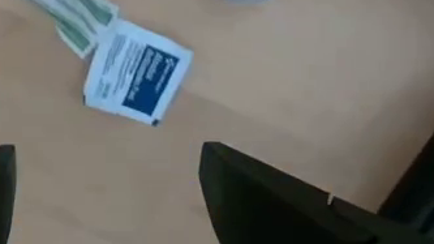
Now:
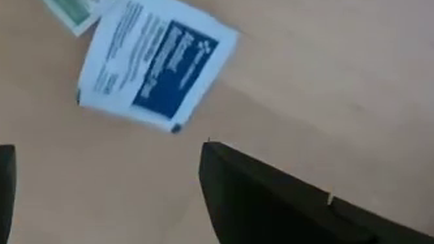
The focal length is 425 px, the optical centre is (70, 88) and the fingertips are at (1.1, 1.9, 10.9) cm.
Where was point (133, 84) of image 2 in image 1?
[122, 90]
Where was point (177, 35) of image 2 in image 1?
[151, 55]
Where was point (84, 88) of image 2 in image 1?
[87, 94]
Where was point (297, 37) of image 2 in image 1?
[234, 53]
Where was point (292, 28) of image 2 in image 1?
[230, 47]
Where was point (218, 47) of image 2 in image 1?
[179, 62]
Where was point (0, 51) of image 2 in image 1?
[28, 70]
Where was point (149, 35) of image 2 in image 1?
[131, 56]
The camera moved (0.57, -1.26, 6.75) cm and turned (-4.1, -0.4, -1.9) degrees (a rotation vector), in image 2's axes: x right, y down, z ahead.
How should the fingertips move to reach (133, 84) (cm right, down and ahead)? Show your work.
Match in image 1: (122, 90)
Lens distortion: small
Without the rotation = (122, 90) rotated by (4.1, 0.4, 1.9) degrees = (126, 61)
Parallax in y = 61 - 84 = -23 px
Pixels from centre = 61 - 88 = -27 px
Depth = (focal length × move down - pixels from centre × move ahead) / parallax = (425 × (-1.26) - (-27) × 6.75) / (-23) = (-535.5 - (-182.25)) / (-23) = -353.25 / (-23) = 15.4 cm
Right of the camera = (x - centre x) × depth / focal length = (133 - 70) × 15.4 / 425 = 2.3 cm
Down from the camera = (y - centre y) × depth / focal length = (84 - 88) × 15.4 / 425 = -0.1 cm
From the fingertips = (right, down, depth) - fingertips = (2.3, -0.1, 15.4) - (1.1, 1.9, 10.9) = (1.2, -2.0, 4.5) cm
Between the fingers? no
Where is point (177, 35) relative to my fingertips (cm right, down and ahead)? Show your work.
Match in image 1: (151, 55)
Lens distortion: small
Without the rotation = (151, 55) rotated by (4.1, 0.4, 1.9) degrees = (156, 27)
Parallax in x = 156 - 177 = -21 px
Pixels from centre = 156 - 70 = 86 px
Depth = (focal length × move right - pixels from centre × move ahead) / parallax = (425 × 0.57 - 86 × 6.75) / (-21) = (242.25 - 580.5) / (-21) = -338.25 / (-21) = 16.1 cm
Right of the camera = (x - centre x) × depth / focal length = (177 - 70) × 16.1 / 425 = 4.1 cm
Down from the camera = (y - centre y) × depth / focal length = (35 - 88) × 16.1 / 425 = -2.0 cm
From the fingertips = (right, down, depth) - fingertips = (4.1, -2.0, 16.1) - (1.1, 1.9, 10.9) = (3.0, -3.9, 5.2) cm
Between the fingers? no
